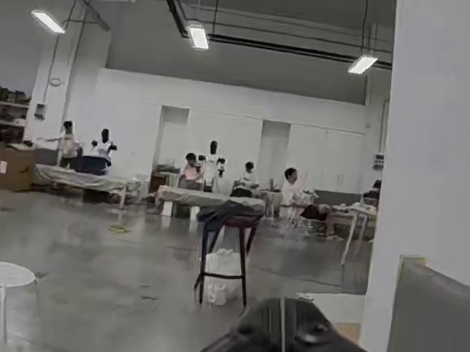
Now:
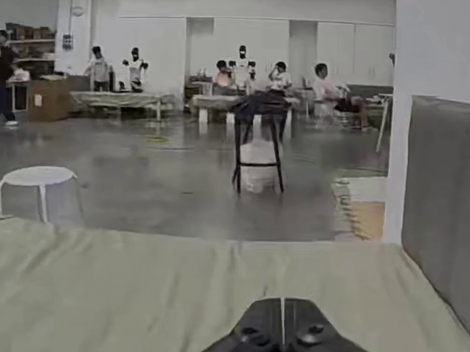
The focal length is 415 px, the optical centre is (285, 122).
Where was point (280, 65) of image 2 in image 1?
[249, 165]
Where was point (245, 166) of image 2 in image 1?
[209, 276]
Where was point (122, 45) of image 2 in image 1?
[93, 124]
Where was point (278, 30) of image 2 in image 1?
[251, 128]
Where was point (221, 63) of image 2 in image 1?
[190, 156]
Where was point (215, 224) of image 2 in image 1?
[173, 337]
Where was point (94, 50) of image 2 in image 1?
[65, 124]
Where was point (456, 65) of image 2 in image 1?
[450, 234]
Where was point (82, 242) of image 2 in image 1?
out of view
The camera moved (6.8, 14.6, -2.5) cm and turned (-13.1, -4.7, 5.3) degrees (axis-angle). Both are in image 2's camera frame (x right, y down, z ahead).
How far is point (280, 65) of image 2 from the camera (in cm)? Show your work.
Match in image 1: (249, 165)
Lens distortion: small
With the camera's turn undone = (249, 165) rotated by (13.1, 4.7, -5.3) degrees = (283, 71)
Parallax in y = 71 - 65 = 6 px, too small to triangulate
Depth by eye ≈ 793.5 cm
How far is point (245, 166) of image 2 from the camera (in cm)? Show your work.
Match in image 1: (209, 276)
Lens distortion: too large to triangulate
Depth by eye ≈ 318.7 cm
